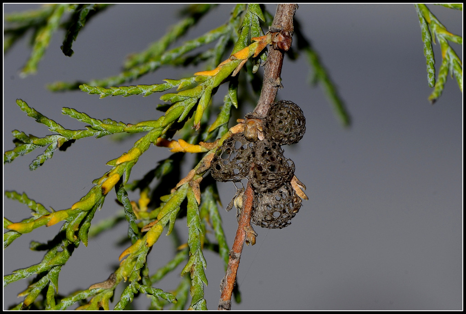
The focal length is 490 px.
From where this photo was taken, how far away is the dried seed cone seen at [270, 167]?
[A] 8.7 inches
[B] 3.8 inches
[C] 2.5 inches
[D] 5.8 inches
C
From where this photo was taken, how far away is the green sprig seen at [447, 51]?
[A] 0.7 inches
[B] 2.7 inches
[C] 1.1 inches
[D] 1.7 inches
B
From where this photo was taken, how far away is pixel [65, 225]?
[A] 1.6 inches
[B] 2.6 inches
B
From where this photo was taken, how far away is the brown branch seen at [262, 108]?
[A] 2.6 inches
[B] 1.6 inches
A
